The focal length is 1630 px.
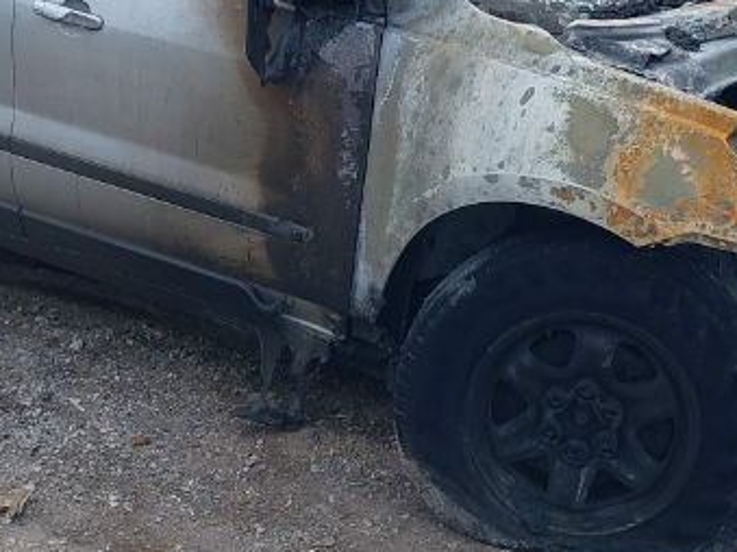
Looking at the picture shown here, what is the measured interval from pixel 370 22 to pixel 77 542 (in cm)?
145

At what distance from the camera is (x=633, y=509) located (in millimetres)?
3876

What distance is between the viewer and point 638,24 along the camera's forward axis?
4.12m

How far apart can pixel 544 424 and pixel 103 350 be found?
5.68 feet

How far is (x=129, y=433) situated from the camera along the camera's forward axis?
4603mm

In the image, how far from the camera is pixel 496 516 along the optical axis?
3990 millimetres

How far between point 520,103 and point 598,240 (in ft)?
1.21

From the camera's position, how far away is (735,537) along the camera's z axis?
3.82m

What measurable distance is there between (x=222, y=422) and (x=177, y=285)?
43 centimetres

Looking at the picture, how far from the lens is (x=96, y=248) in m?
4.65

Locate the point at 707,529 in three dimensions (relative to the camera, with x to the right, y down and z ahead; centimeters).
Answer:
(79, 58, 383)

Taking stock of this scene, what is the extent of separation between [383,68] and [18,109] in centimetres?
120

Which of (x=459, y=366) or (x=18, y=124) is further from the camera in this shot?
(x=18, y=124)

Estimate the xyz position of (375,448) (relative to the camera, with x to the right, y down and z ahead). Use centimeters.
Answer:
(2, 47, 451)

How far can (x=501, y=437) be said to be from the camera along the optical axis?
396cm

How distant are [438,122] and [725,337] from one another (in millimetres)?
848

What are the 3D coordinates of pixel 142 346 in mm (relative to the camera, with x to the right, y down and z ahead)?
(-701, 215, 5137)

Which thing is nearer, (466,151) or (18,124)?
(466,151)

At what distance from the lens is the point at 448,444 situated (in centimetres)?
399

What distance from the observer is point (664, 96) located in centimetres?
365
